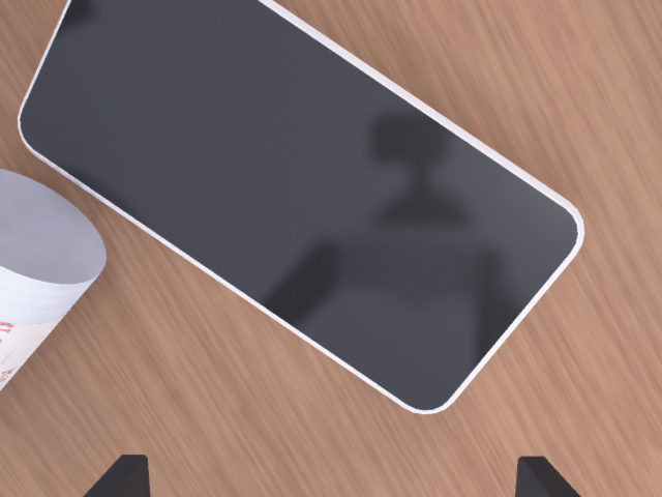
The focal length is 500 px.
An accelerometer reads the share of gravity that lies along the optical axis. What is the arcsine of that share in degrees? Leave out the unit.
76

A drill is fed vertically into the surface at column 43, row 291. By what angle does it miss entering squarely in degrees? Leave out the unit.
58

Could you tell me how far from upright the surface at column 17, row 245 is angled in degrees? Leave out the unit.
0

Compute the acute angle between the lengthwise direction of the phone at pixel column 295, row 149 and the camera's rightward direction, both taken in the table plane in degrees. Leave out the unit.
33

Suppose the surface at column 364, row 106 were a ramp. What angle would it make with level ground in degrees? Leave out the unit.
0

